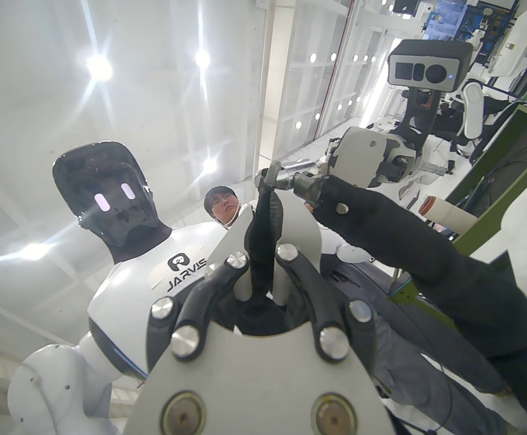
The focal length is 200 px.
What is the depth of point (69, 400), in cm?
24.3
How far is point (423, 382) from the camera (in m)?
0.65
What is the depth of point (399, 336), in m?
0.74
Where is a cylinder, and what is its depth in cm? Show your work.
Pixel: (434, 209)
Endpoints: (442, 225), (452, 205)
Span in pixels = sqrt((452 - 442)^2 + (225 - 205)^2) = 22 px
Actual span: about 7.0 cm
Depth = focal length * actual span / span in pixels = 200 * 7.0 / 22 = 63.6 cm
